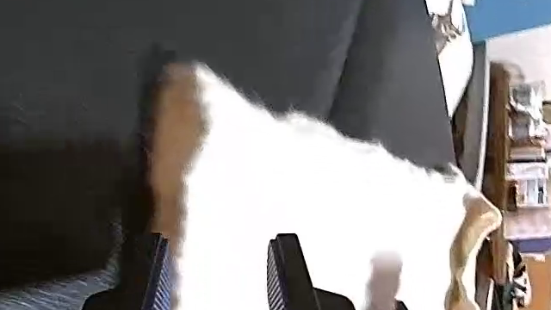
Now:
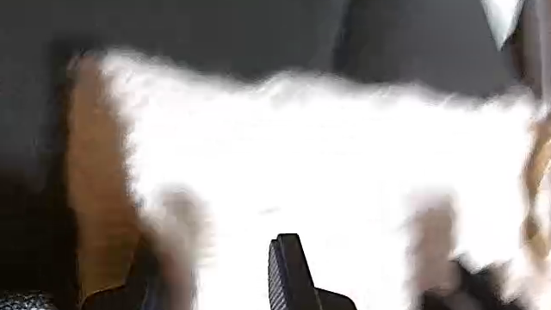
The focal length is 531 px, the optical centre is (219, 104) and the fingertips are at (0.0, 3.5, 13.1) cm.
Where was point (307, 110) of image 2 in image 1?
[313, 144]
